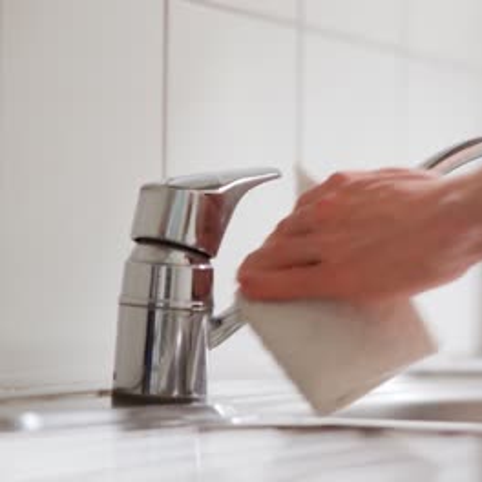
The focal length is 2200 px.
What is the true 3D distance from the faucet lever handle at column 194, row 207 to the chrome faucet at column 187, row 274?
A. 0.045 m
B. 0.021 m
A. 0.045 m
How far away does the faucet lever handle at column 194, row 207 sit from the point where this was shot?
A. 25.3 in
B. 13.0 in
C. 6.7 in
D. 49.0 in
D. 49.0 in
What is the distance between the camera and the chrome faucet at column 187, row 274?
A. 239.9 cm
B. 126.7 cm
B. 126.7 cm
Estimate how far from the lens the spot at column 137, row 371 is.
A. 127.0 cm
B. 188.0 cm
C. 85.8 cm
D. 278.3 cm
A. 127.0 cm
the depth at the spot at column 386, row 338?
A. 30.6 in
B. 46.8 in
B. 46.8 in
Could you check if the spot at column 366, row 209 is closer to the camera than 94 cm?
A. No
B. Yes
A. No
